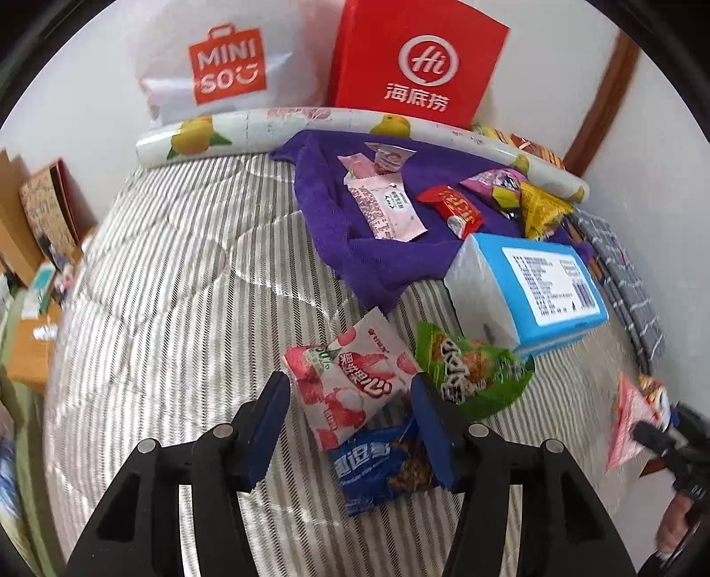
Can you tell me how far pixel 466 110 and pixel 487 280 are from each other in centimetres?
33.8

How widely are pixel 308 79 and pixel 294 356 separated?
338mm

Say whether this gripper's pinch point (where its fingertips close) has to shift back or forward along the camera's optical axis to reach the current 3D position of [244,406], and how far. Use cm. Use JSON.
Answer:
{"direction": "back", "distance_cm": 4.1}

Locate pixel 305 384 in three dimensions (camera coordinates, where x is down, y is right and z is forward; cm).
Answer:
(4.2, -2.5, 14.7)

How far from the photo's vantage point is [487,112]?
418 mm

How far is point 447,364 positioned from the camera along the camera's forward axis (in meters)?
0.152

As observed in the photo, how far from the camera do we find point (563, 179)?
0.392 m

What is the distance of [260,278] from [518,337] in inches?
7.16

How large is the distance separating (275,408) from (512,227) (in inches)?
13.43

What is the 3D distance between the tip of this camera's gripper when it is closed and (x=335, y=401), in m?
0.020

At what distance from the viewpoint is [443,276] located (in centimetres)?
21.7

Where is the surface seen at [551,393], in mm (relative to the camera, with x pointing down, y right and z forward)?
(75, 178, 184)

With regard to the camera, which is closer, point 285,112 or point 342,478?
point 342,478

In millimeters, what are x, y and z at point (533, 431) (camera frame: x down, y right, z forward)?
(97, 145, 164)

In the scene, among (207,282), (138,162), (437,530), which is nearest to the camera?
(437,530)

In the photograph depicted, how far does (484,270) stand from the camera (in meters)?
0.168

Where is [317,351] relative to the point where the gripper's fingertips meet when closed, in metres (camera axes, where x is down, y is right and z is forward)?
(-0.010, -0.019, 0.024)

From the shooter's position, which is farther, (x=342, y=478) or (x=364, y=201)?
(x=364, y=201)

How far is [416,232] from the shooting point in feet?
0.756

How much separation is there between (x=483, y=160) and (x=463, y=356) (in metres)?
0.347

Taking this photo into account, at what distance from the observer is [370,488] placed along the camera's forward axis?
4.68 inches

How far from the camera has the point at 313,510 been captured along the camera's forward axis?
0.393 feet

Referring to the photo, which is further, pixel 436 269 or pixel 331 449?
pixel 436 269

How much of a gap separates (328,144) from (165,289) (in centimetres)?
23.5

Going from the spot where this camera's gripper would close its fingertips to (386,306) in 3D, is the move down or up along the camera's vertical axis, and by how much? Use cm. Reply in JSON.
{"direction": "up", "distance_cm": 3.5}

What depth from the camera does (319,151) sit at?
24.9 centimetres

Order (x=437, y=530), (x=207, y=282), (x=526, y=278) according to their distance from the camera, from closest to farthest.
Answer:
(x=437, y=530) < (x=526, y=278) < (x=207, y=282)
